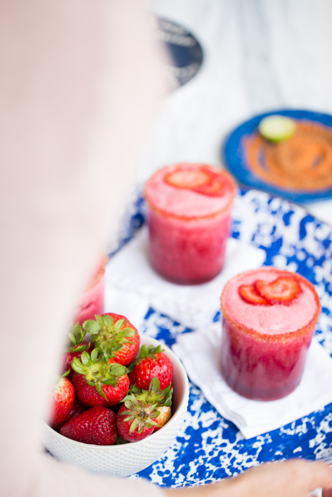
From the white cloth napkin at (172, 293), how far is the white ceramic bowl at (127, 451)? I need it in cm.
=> It comes to 23 cm.
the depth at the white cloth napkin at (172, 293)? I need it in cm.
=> Approximately 76 cm.
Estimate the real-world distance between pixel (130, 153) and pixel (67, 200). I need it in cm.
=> About 4 cm.
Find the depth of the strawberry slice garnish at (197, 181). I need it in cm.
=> 77 cm.
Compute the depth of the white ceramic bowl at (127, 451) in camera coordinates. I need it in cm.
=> 56 cm or so.
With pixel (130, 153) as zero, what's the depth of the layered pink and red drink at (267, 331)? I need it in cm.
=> By about 26 cm.
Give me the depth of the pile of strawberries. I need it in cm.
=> I'd say 57 cm.
